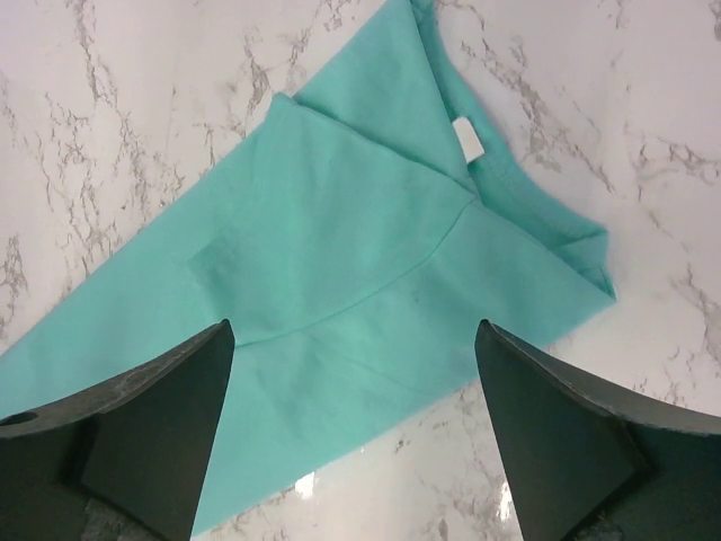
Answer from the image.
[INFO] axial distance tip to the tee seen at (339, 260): 0.105 metres
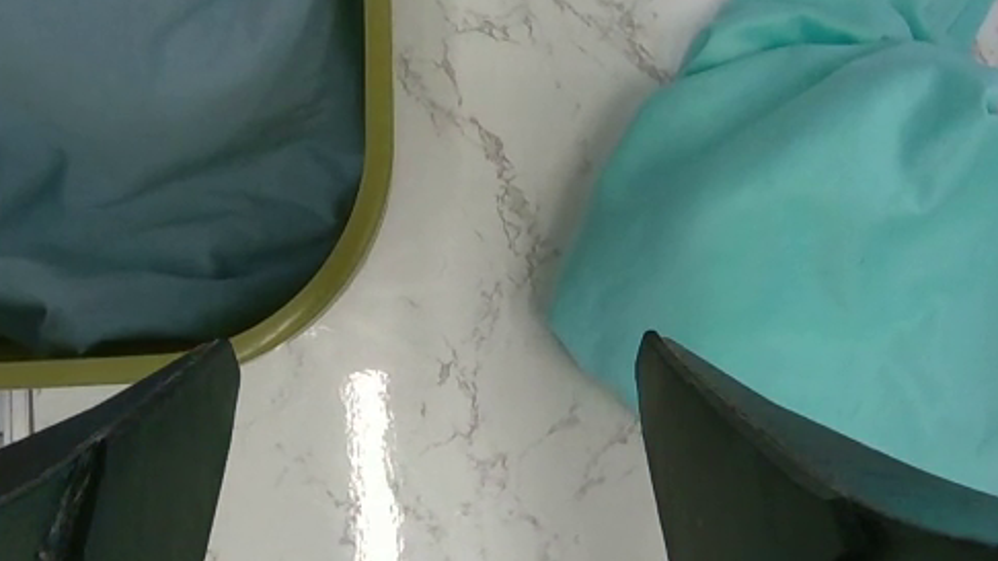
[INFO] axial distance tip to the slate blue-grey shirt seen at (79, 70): 0.160 metres
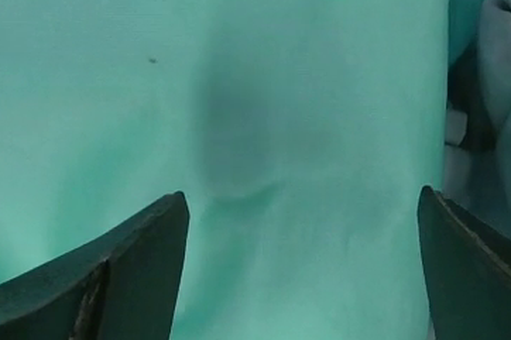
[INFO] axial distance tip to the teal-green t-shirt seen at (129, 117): 0.037 metres
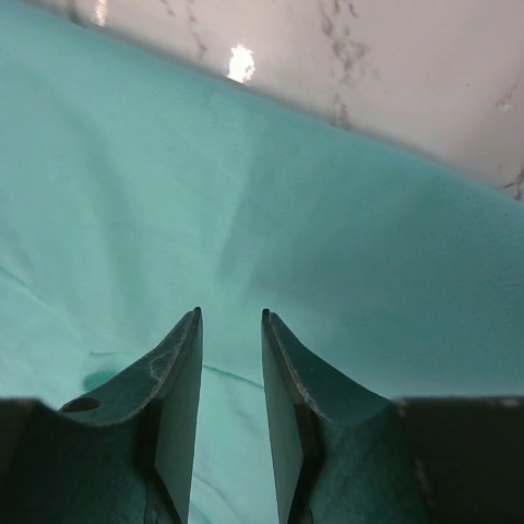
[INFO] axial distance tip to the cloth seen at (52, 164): 0.070 metres
